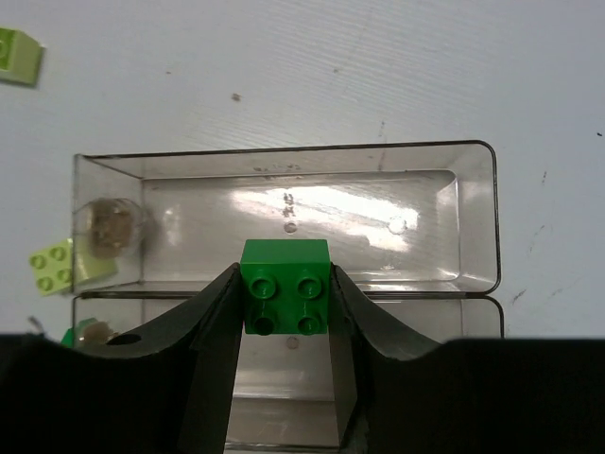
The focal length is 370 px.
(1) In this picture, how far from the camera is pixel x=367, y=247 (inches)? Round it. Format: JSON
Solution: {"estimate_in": 10}
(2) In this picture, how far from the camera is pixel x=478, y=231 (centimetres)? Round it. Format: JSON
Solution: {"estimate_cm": 24}
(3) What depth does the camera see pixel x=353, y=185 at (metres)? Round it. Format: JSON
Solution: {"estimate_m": 0.25}
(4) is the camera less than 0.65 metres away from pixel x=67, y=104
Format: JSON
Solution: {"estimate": true}
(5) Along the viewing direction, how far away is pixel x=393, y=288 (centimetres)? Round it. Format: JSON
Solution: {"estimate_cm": 25}
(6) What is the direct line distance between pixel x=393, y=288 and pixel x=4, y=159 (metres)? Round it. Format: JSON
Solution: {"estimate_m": 0.31}
